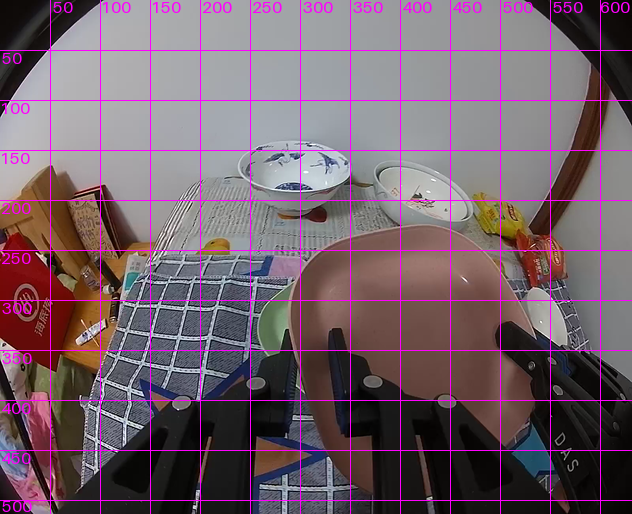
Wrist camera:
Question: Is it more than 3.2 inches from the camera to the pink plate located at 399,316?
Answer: Yes.

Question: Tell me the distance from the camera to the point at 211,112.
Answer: 14.0 inches.

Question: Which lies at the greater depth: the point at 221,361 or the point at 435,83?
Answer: The point at 435,83.

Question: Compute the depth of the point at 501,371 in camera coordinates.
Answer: 4.4 inches.

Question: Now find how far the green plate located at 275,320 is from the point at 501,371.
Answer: 8.9 inches.

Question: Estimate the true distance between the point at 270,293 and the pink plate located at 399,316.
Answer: 7.4 inches.

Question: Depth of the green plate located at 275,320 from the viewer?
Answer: 10.6 inches.

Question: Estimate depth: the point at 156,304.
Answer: 10.5 inches.

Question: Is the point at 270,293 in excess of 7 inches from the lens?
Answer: Yes.

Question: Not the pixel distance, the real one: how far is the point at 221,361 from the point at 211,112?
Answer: 16.9 inches.

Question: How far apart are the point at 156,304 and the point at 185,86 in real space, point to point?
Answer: 15.3 inches.

